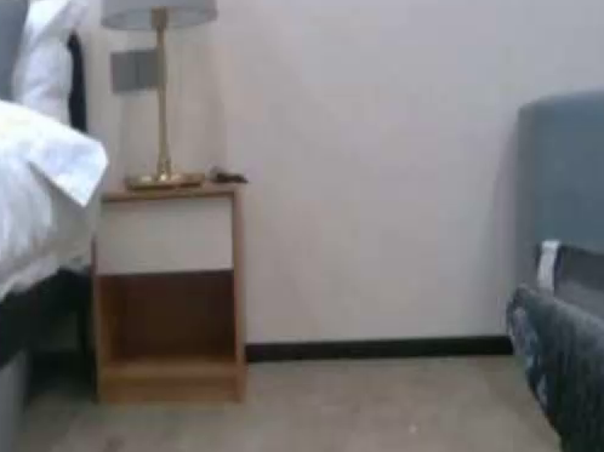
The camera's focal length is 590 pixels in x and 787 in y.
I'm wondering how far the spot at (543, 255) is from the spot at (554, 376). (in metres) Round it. Just about 1.5 metres.
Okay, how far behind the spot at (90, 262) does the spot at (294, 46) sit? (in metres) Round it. Approximately 0.3 metres.
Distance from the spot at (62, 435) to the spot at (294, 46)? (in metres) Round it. ~1.1 metres
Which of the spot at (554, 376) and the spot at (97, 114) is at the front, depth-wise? The spot at (554, 376) is nearer the lens.
